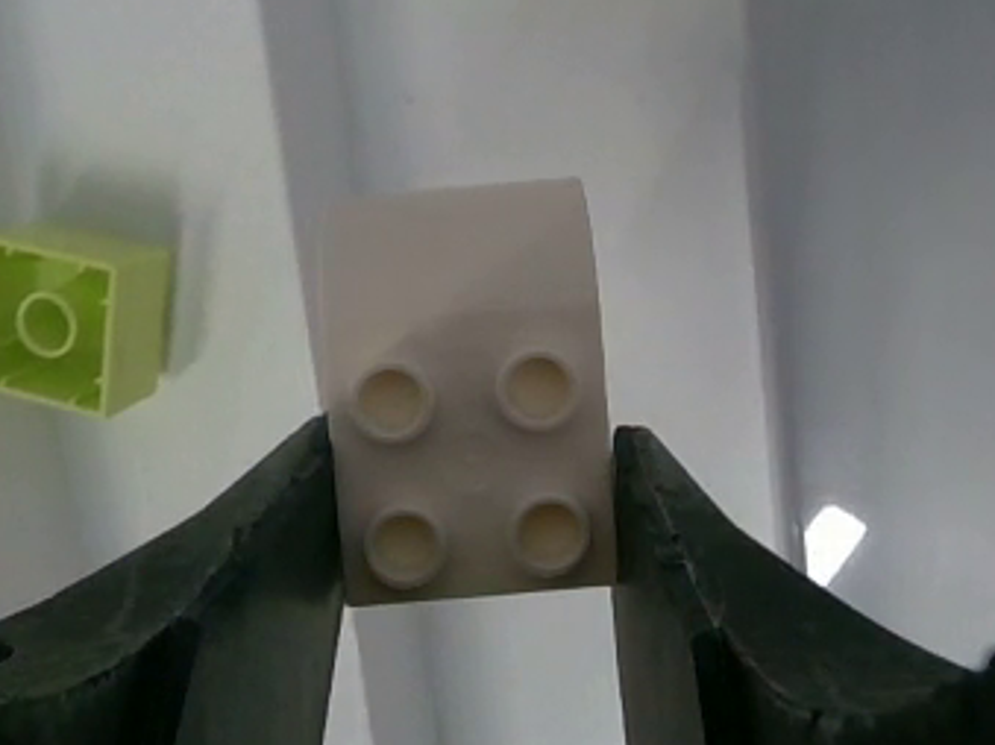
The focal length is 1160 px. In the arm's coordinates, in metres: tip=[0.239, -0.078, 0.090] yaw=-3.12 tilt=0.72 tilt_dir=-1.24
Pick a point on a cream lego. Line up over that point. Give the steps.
Cream lego: pixel (465, 362)
Where the gripper would land: (480, 453)
Error right in the image ≈ 0.001 m
Error up in the image ≈ 0.015 m
Image right, in the arm's axes = (cos(yaw), sin(yaw)) = (cos(-3.12), sin(-3.12)) = (-1.000, -0.022)
Image up, in the arm's axes = (-sin(yaw), cos(yaw)) = (0.022, -1.000)
Move = error right × image right + error up × image up = 0.001 × (-1.000, -0.022) + 0.015 × (0.022, -1.000) = (-0.001, -0.015) m
New position = tip + move = (0.239, -0.078) + (-0.001, -0.015) = (0.238, -0.093) m
Length of the move = √((-0.001)² + (-0.015)²) = 0.015 m
Lined up before the move (within 0.02 m)? 0.015 < 0.02, so yes
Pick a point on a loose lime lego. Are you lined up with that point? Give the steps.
Loose lime lego: pixel (68, 321)
Where the gripper would land: (480, 453)
Error right in the image ≈ -0.101 m
Error up in the image ≈ 0.002 m
Image right, in the arm's axes = (cos(yaw), sin(yaw)) = (cos(-3.12), sin(-3.12)) = (-1.000, -0.022)
Image up, in the arm's axes = (-sin(yaw), cos(yaw)) = (0.022, -1.000)
Move = error right × image right + error up × image up = -0.101 × (-1.000, -0.022) + 0.002 × (0.022, -1.000) = (0.101, 0.000) m
New position = tip + move = (0.239, -0.078) + (0.101, 0.000) = (0.340, -0.078) m
Length of the move = √(0.101² + 0.000²) = 0.101 m
Lined up (within 0.02 m)? 0.101 ≥ 0.02, so no
